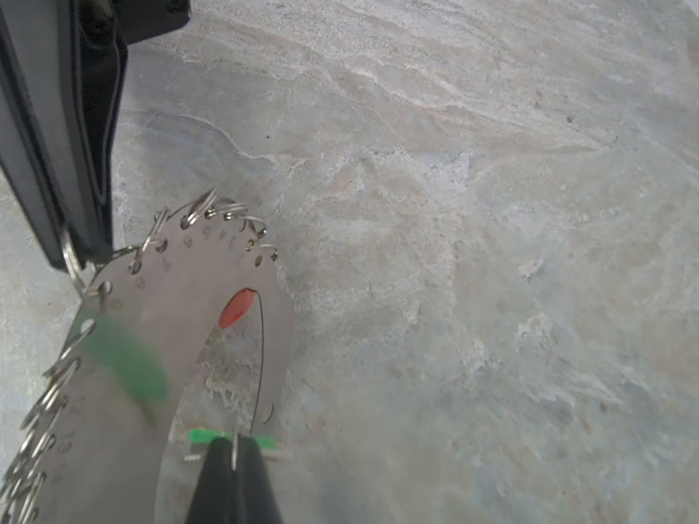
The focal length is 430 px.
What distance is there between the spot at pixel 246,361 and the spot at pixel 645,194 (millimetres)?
about 322 mm
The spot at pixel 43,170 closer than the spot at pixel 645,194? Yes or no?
yes
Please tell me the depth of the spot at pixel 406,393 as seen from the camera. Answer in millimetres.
about 254 mm
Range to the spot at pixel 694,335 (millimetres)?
about 347 mm
